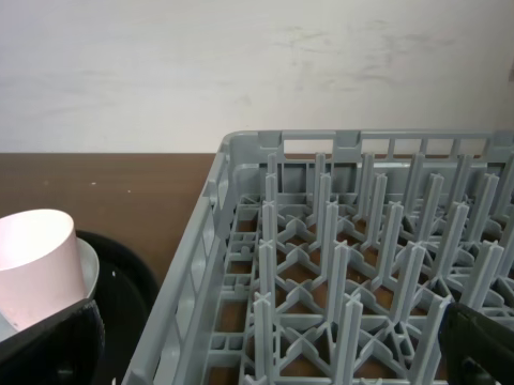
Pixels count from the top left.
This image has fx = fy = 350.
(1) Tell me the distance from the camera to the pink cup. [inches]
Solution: Roughly 11.1 in.
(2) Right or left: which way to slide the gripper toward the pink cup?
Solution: Left, I think.
